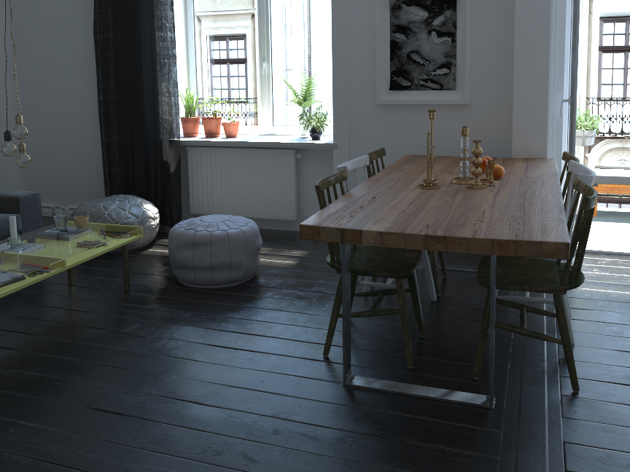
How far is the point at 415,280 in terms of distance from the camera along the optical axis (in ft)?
11.1

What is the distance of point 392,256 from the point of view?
3.13m

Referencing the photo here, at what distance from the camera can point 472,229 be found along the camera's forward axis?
2.53 meters

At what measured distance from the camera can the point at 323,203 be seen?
9.64 ft

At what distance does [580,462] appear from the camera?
231cm

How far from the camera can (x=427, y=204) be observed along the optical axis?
2.99 metres

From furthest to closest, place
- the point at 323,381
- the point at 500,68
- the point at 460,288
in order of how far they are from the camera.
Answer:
the point at 500,68
the point at 460,288
the point at 323,381

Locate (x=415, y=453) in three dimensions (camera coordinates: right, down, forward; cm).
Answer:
(35, 75, 238)

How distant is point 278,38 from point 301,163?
1155mm

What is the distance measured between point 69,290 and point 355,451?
2.40m

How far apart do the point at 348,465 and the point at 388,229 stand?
2.81ft

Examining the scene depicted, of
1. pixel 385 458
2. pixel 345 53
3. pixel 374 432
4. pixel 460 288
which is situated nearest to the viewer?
pixel 385 458

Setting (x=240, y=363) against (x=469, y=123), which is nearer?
(x=240, y=363)

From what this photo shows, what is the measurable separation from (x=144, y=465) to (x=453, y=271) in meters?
2.57

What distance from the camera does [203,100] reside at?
5.50 metres

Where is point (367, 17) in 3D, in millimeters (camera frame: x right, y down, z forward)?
(401, -1644, 4681)

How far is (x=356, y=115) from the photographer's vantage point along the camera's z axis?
4898mm

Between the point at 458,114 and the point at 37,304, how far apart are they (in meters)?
3.09

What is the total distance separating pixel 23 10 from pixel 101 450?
474 cm

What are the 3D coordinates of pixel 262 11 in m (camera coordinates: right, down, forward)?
(-0.46, -1.96, 5.41)

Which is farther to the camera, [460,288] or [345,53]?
[345,53]

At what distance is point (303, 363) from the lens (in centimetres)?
306

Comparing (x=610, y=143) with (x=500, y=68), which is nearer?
(x=500, y=68)
